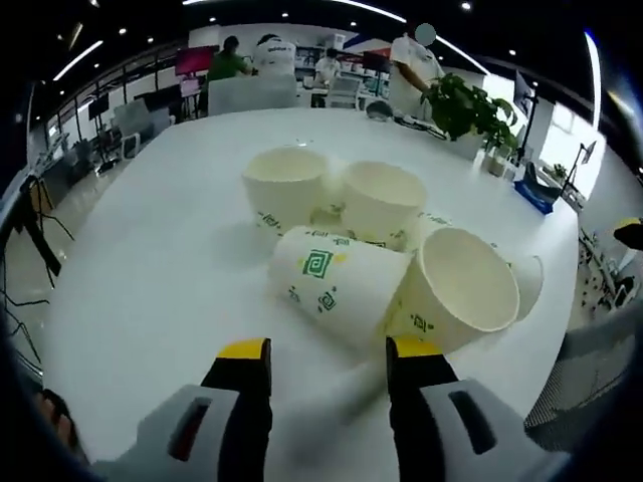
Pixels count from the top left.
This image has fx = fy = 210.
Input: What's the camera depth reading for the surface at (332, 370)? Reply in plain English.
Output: Depth: 5.1in.
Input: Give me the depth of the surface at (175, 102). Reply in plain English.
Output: Roughly 88.7in from the viewpoint.
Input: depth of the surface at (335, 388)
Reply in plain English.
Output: About 4.7in.
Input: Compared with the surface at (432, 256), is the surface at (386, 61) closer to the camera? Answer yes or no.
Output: No.
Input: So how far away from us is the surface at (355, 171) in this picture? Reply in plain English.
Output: About 6.7in.
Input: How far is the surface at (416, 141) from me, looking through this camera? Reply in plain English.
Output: I'd estimate 24.6in.
